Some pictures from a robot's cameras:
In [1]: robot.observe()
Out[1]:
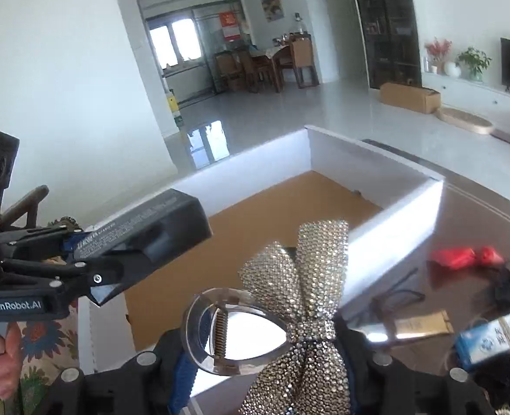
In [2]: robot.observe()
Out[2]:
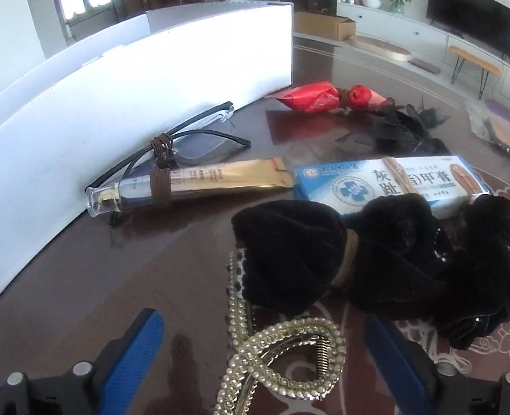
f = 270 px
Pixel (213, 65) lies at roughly 0.212 meters from the camera.
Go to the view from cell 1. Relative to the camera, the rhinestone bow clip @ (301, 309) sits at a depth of 0.092 meters.
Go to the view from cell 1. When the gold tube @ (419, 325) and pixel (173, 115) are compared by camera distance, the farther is pixel (173, 115).
